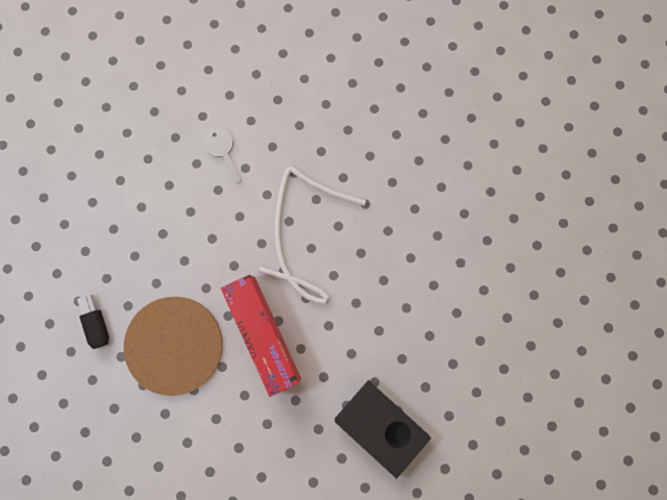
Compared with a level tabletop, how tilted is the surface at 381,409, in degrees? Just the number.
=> 0
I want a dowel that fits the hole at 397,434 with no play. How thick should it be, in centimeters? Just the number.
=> 2.2
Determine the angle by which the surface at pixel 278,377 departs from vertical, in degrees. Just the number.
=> 90
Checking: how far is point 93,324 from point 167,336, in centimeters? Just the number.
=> 6.3
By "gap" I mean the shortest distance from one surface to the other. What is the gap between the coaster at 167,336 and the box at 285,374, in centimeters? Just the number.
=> 2.1
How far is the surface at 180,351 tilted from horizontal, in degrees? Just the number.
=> 0
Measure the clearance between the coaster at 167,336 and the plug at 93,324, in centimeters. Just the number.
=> 1.3
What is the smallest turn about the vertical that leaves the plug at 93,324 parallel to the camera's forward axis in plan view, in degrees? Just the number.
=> 19
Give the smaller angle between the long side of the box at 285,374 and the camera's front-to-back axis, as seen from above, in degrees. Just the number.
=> 24
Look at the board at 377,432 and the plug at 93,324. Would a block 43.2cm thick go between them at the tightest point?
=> No.
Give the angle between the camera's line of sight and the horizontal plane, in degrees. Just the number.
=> 84
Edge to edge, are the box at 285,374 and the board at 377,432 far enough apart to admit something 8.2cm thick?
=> No.
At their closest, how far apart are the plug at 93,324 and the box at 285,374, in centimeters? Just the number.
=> 11.1
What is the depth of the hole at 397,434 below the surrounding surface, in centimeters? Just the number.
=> 1.6
